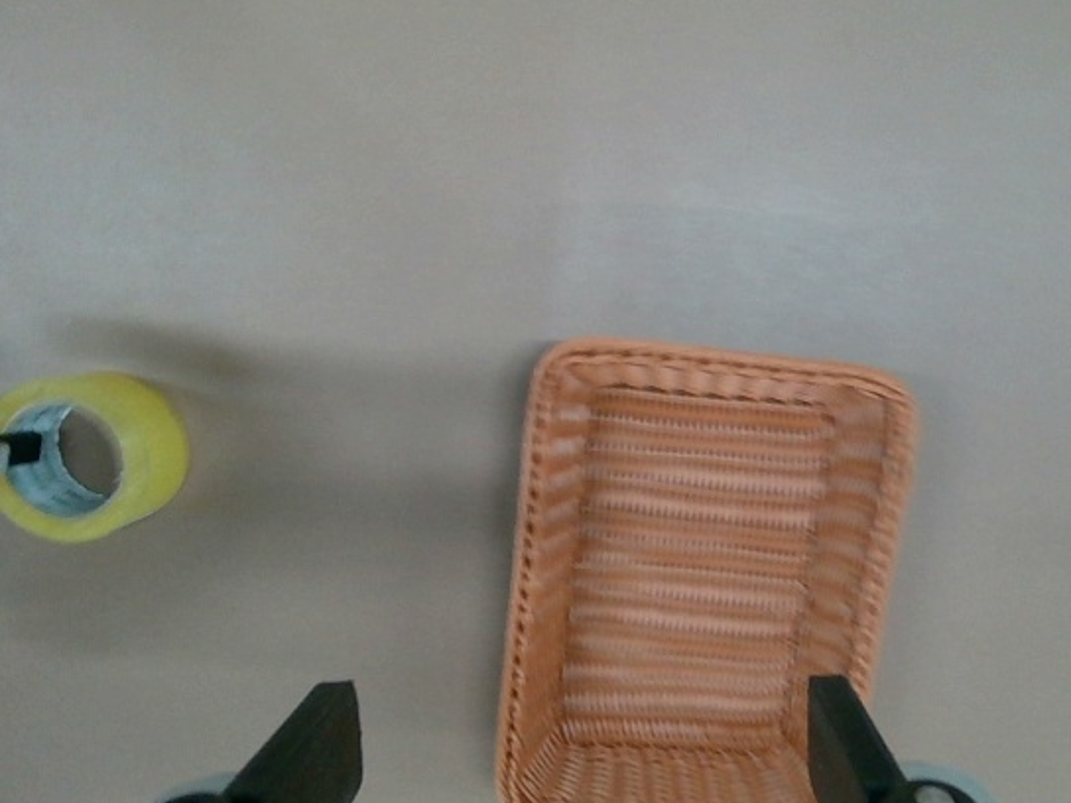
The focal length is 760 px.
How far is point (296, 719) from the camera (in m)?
0.131
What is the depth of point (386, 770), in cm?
57.7
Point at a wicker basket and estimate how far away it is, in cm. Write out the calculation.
Location: (715, 494)
Opposite edges: (515, 578), (881, 615)
Apparent span = √((881 − 515)² + (615 − 578)²) = 368 px
Physical span ≈ 24.4 cm
Depth = focal length × physical span / apparent span = 760 × 24.4 / 368 = 50.4 cm
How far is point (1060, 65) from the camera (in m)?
0.504
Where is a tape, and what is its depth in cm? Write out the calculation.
Location: (46, 498)
Opposite edges: (94, 374), (94, 538)
Apparent span = 538 − 374 = 164 px
Physical span ≈ 10.7 cm
Depth = focal length × physical span / apparent span = 760 × 10.7 / 164 = 49.6 cm
